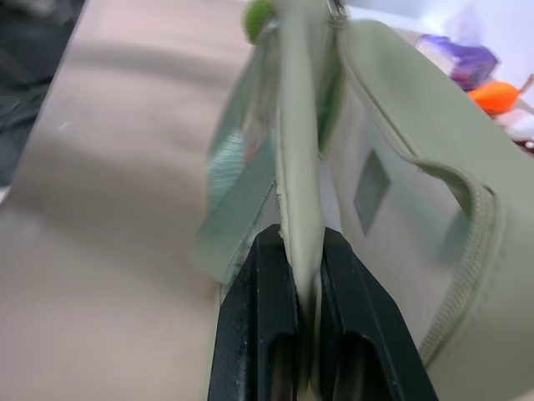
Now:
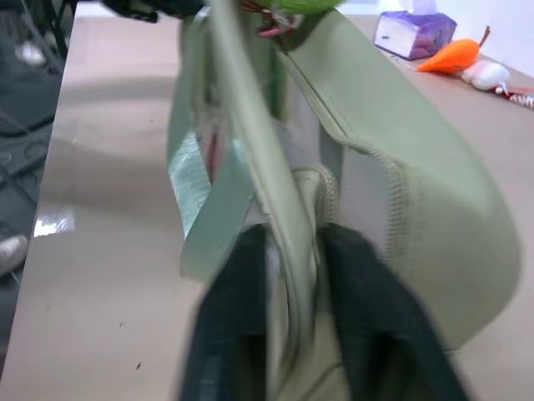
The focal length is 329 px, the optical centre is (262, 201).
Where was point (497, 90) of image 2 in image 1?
[528, 144]
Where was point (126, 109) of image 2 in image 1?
[127, 98]
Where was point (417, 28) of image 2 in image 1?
[456, 60]
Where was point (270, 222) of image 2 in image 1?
moved
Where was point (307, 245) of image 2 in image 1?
moved
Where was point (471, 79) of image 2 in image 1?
[502, 127]
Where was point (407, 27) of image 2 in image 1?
[446, 55]
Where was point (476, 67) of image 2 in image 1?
[512, 115]
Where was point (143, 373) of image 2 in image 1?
out of view
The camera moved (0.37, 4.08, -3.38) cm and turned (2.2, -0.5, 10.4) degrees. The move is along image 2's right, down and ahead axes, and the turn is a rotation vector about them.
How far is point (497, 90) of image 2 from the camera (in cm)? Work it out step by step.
In image 1: (528, 144)
Lens distortion: small
With the camera's turn undone = (528, 144) rotated by (-2.2, 0.5, -10.4) degrees = (517, 109)
Disparity in x = 517 − 497 = 20 px
Pixels from centre = 517 − 262 = 255 px
Depth = (focal length × move right − pixels from centre × move ahead) ÷ disparity = (329 × 0.37 − 255 × (-3.38)) ÷ 20 = (121.73 − (-861.9)) ÷ 20 = 983.63 ÷ 20 = 49.2 cm
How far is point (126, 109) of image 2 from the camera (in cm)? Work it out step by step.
In image 1: (127, 98)
Lens distortion: small
With the camera's turn undone = (127, 98) rotated by (-2.2, 0.5, -10.4) degrees = (117, 137)
Disparity in y = 137 − 109 = 28 px
Pixels from centre = 137 − 201 = -64 px
Depth = (focal length × move down − pixels from centre × move ahead) ÷ disparity = (329 × 4.08 − (-64) × (-3.38)) ÷ 28 = (1342.32 − 216.32) ÷ 28 = 1126 ÷ 28 = 40.2 cm
